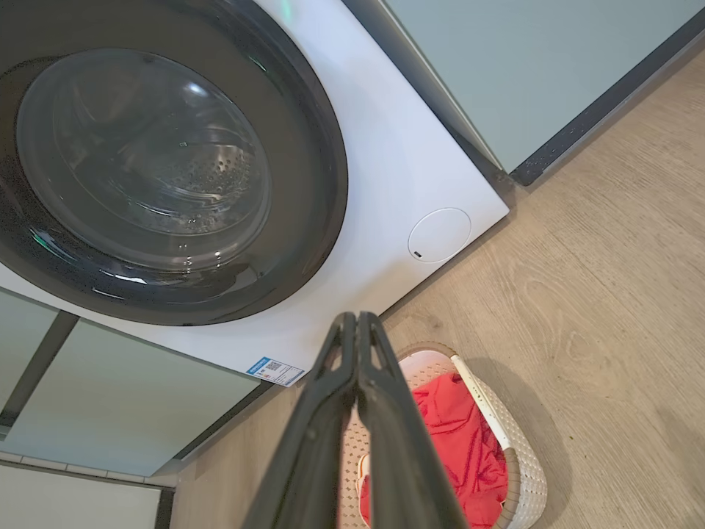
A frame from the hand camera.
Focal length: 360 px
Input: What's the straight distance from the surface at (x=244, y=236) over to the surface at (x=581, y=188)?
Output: approx. 53.7 centimetres
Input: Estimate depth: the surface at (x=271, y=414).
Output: approx. 88.1 centimetres
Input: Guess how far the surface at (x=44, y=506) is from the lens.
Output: approx. 89.7 centimetres
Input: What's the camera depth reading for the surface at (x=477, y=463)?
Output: approx. 43.3 centimetres
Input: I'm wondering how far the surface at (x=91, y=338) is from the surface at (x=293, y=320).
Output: approx. 35.3 centimetres
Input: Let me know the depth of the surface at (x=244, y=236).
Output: approx. 55.0 centimetres
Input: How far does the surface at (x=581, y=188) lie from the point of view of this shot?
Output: approx. 57.6 centimetres
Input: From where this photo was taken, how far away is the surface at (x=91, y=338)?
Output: approx. 63.0 centimetres
